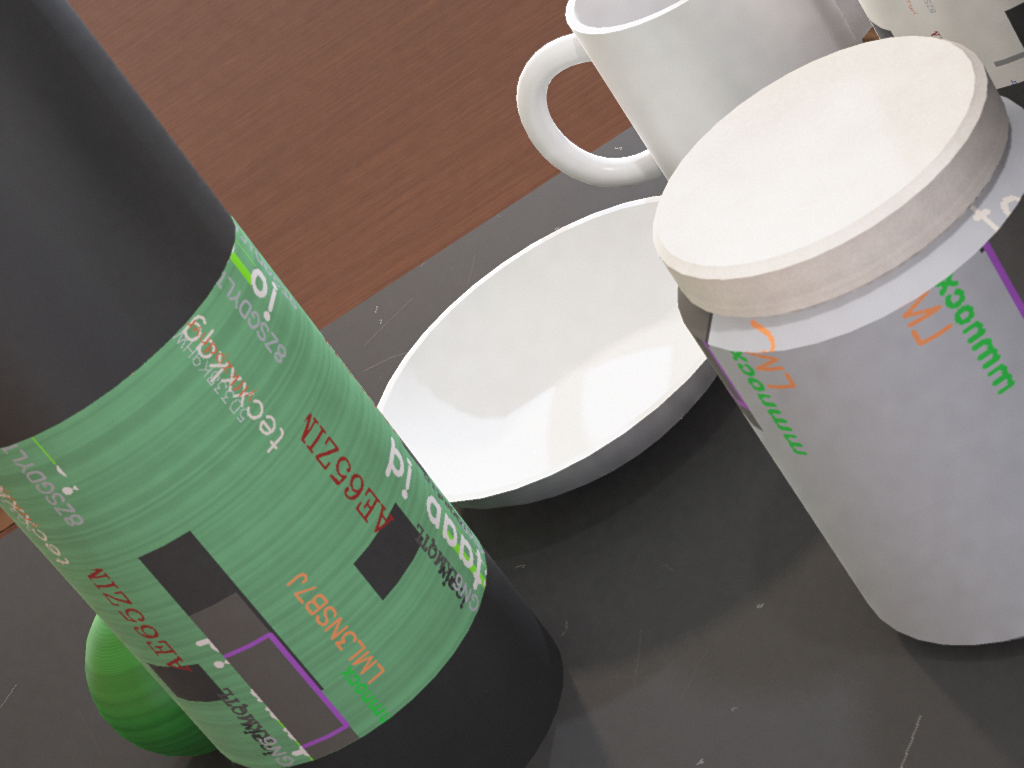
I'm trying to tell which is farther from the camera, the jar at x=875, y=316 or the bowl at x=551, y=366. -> bowl
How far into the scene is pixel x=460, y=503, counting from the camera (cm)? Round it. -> 65
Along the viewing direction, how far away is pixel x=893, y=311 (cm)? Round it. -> 47
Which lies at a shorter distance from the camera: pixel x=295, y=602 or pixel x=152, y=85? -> pixel x=295, y=602
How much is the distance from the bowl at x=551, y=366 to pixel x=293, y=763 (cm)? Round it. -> 20
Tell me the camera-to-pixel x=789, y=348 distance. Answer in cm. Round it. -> 48
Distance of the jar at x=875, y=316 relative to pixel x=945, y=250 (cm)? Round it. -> 2
